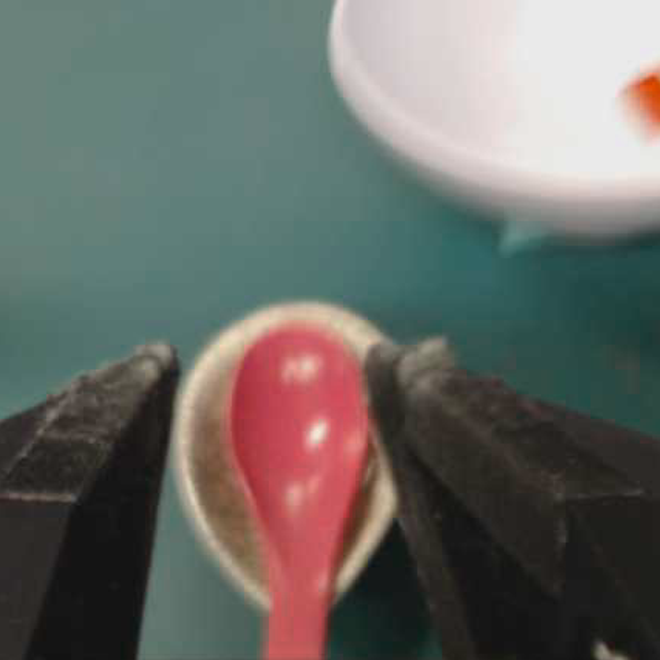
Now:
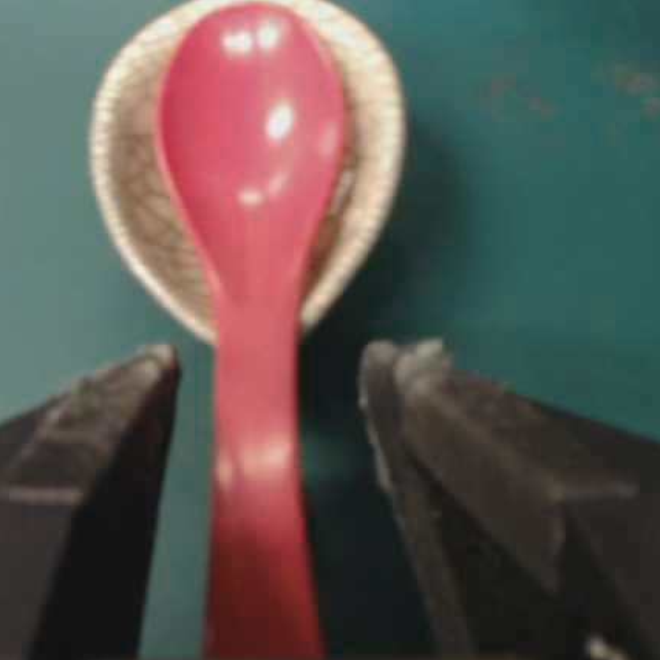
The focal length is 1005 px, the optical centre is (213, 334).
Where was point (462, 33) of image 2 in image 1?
[480, 319]
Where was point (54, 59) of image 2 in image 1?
[157, 338]
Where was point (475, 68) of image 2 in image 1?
[489, 351]
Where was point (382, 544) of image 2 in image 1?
out of view
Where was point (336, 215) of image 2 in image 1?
[362, 492]
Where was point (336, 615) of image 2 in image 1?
out of view
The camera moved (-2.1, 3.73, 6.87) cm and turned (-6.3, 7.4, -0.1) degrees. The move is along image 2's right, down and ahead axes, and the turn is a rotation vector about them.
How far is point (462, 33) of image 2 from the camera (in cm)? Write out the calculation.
Match in image 1: (480, 319)
Lens distortion: small
Corrected for the turn = (480, 319) rotated by (6.3, -7.4, 0.1) degrees = (346, 210)
Parallax in y = 210 - 33 = 177 px
Pixels from centre = 210 - 334 = -124 px
Depth = (focal length × move down - pixels from centre × move ahead) / parallax = (1005 × 3.73 - (-124) × 6.87) / 177 = (3748.65 - (-851.88)) / 177 = 4600.53 / 177 = 26.0 cm
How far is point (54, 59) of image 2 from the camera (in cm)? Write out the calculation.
Match in image 1: (157, 338)
Lens distortion: small
Corrected for the turn = (157, 338) rotated by (6.3, -7.4, 0.1) degrees = (24, 226)
Parallax in y = 226 - 59 = 167 px
Pixels from centre = 226 - 334 = -108 px
Depth = (focal length × move down - pixels from centre × move ahead) / parallax = (1005 × 3.73 - (-108) × 6.87) / 167 = (3748.65 - (-741.96)) / 167 = 4490.61 / 167 = 26.9 cm
